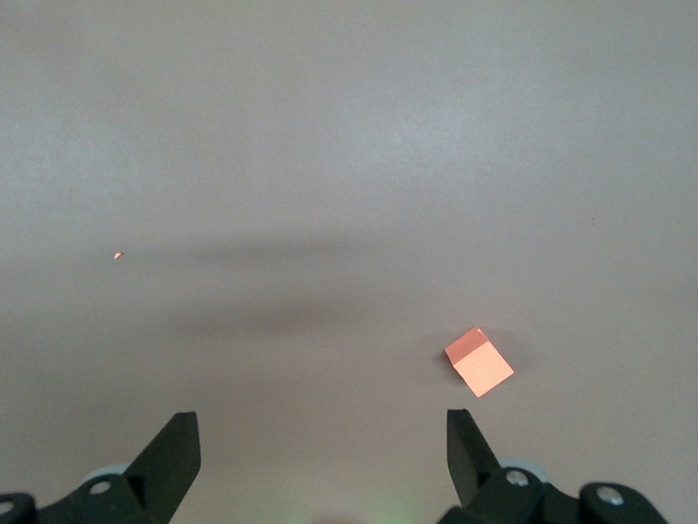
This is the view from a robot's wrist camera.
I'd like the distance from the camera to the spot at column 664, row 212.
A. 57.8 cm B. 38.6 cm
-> A.
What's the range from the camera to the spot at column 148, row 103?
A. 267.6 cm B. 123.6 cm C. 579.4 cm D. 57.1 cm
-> D.
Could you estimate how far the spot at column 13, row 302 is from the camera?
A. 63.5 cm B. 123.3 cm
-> A.
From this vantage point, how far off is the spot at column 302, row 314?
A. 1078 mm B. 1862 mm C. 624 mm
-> C.
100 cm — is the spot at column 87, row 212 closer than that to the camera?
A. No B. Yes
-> B.
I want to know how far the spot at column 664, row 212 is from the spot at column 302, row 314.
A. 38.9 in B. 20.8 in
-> B.
